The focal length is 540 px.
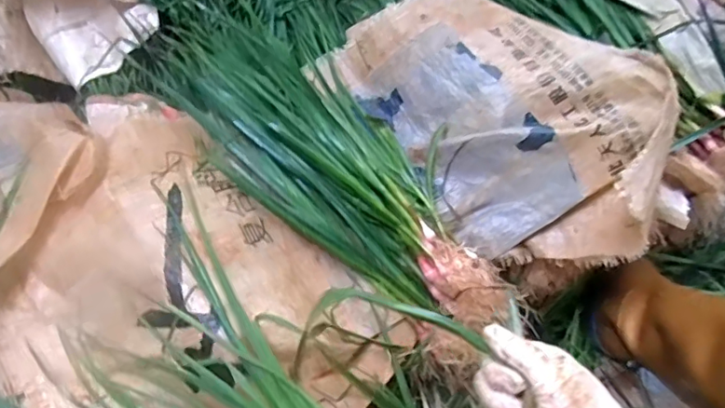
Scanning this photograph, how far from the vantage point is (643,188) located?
21.56 inches

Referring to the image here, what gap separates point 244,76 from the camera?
2.411 feet

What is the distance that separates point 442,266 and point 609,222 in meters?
0.206

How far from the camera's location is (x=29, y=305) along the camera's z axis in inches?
23.95

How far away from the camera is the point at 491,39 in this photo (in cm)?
69.9

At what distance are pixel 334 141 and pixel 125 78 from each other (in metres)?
0.389

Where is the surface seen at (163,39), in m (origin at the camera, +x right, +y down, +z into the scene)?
(-0.298, -0.246, 0.806)

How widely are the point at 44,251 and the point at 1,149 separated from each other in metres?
0.181

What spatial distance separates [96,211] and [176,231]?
3.94 inches

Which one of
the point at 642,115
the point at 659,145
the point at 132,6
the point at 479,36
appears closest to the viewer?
the point at 659,145

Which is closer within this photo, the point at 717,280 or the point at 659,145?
the point at 659,145

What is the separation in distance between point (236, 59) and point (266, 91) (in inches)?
3.18

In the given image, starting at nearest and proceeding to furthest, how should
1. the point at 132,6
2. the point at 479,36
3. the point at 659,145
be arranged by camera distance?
the point at 659,145, the point at 479,36, the point at 132,6

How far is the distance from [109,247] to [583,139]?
1.821ft

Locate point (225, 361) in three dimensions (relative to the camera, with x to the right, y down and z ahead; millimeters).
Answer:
(-134, 156, 530)

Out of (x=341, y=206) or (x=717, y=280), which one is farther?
(x=717, y=280)

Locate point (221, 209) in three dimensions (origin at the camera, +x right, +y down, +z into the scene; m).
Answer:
(-0.166, 0.006, 0.631)

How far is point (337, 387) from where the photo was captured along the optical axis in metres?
0.594

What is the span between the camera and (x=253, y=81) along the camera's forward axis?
0.729 meters

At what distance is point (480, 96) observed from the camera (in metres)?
0.682

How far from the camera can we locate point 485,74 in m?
0.683

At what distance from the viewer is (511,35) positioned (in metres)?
0.705

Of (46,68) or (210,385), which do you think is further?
(46,68)
